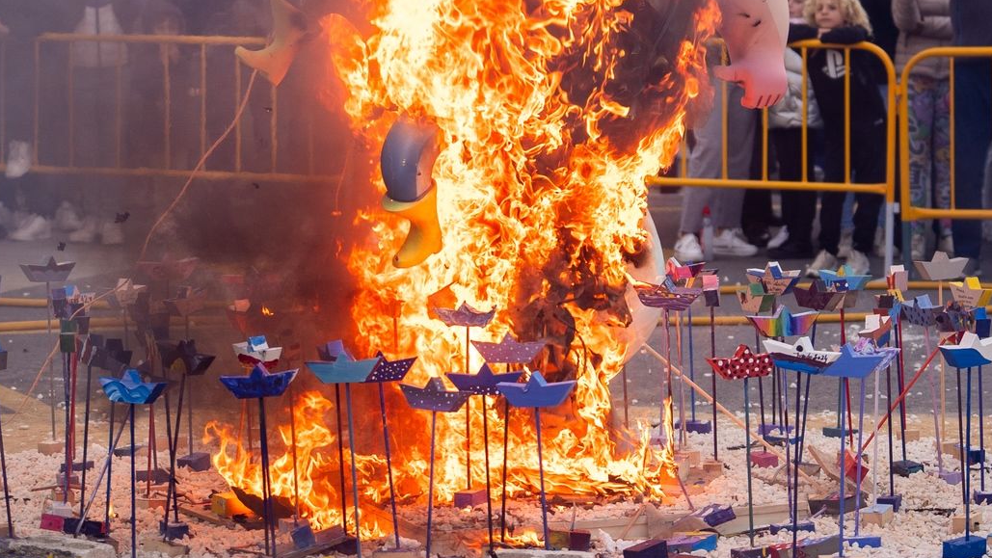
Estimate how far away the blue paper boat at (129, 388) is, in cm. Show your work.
Edges: (99, 380), (162, 395)
Real size ≈ 16.2 cm
Size in pixels = √((162 − 99)² + (395 − 380)²) = 65 px
Focal length ≈ 2190 px
Distance from the camera = focal length × real size ÷ size in pixels = 2190 × 16.2 ÷ 65 = 545.8 cm
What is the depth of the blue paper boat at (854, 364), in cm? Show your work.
Edges: (821, 372), (897, 350)
Real size ≈ 19.7 cm
Size in pixels = √((897 − 821)² + (372 − 350)²) = 79 px
Distance from the camera = focal length × real size ÷ size in pixels = 2190 × 19.7 ÷ 79 = 546.1 cm
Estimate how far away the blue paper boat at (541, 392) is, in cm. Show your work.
Edges: (496, 386), (573, 392)
Real size ≈ 18.3 cm
Size in pixels = √((573 − 496)² + (392 − 386)²) = 77 px
Distance from the camera = focal length × real size ÷ size in pixels = 2190 × 18.3 ÷ 77 = 520.5 cm
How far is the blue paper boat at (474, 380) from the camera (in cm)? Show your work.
Edges: (456, 389), (509, 374)
Real size ≈ 13.3 cm
Size in pixels = √((509 − 456)² + (389 − 374)²) = 55 px
Distance from the camera = focal length × real size ÷ size in pixels = 2190 × 13.3 ÷ 55 = 529.6 cm
